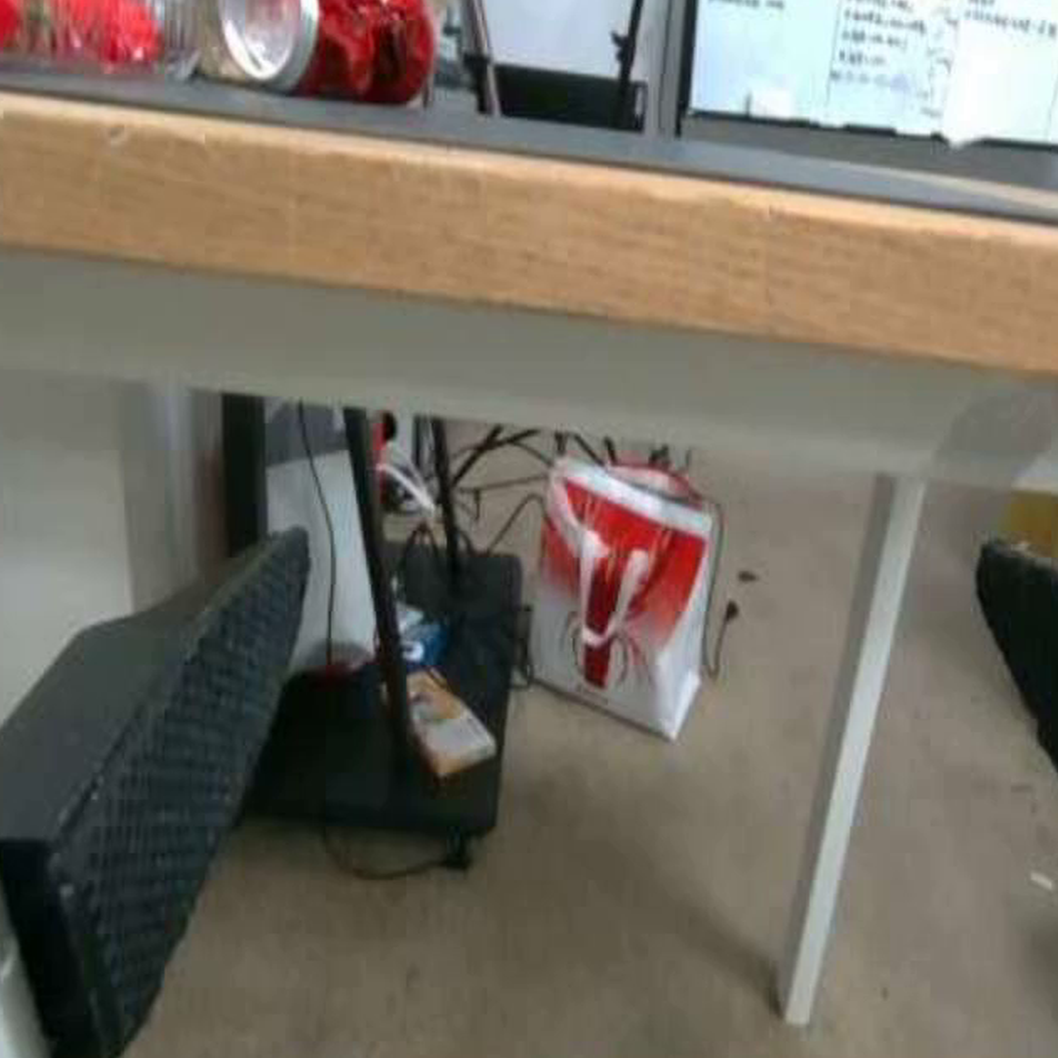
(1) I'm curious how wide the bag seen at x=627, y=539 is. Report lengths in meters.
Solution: about 0.30 meters
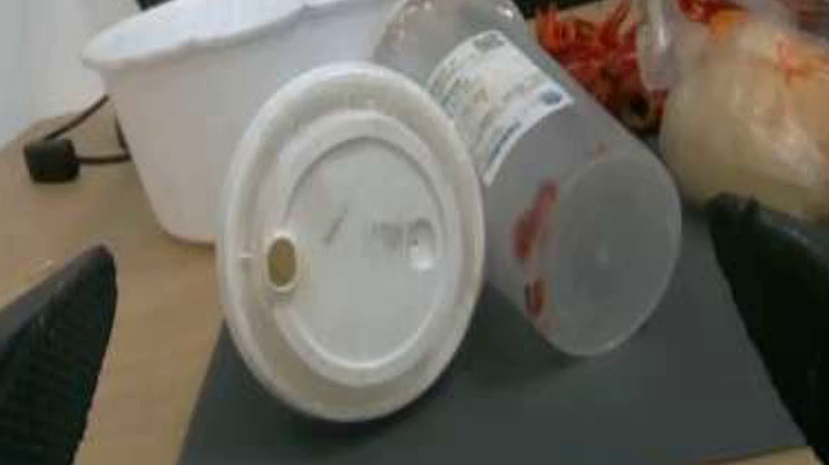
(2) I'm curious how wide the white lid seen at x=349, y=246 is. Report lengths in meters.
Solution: about 0.09 meters
